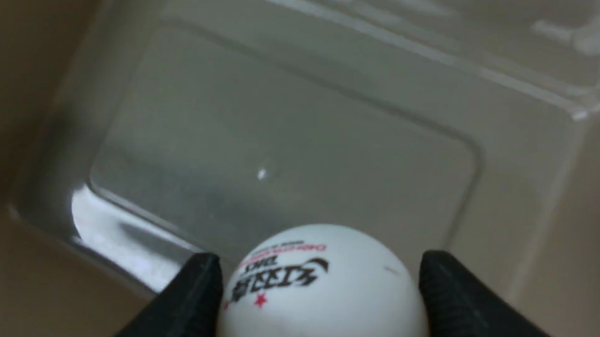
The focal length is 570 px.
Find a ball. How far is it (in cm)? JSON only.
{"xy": [322, 305], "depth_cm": 8.5}
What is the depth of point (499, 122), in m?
0.241
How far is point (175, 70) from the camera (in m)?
0.279
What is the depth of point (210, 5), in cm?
27.9
